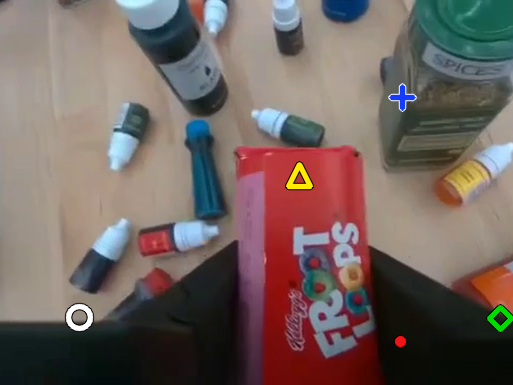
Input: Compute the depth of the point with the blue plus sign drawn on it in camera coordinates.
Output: 14.6 centimetres from the camera.
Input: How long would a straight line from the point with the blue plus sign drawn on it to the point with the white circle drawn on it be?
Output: I get 22.6 centimetres.
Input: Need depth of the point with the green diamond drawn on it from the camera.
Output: Around 5.9 centimetres.
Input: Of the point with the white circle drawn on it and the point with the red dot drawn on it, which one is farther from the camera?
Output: The point with the white circle drawn on it lies farther out.
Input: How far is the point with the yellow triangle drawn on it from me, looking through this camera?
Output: It's about 8.0 centimetres away.
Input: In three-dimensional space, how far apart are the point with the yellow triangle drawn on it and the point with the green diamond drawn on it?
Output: 4.7 centimetres or so.
